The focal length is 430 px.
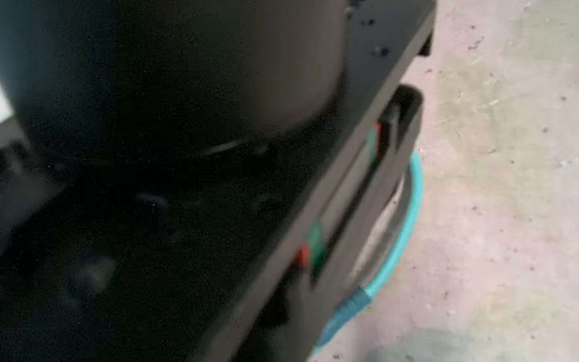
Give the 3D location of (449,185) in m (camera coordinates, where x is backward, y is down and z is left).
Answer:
(-0.151, 0.001, -0.052)

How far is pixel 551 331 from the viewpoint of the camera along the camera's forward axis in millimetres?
136

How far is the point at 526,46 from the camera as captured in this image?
0.150 m

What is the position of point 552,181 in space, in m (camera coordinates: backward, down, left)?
(-0.142, 0.000, -0.079)

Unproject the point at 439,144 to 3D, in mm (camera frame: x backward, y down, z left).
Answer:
(-154, -12, -50)

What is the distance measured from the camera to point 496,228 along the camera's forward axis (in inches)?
5.69

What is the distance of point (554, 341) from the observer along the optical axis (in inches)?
5.32

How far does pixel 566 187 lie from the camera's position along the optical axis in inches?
5.52

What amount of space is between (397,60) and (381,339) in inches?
3.96

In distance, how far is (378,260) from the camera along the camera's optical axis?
0.507 ft

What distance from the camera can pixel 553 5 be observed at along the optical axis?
0.149m

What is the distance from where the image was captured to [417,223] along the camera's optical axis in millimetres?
152

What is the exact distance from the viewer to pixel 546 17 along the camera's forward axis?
15.0 centimetres
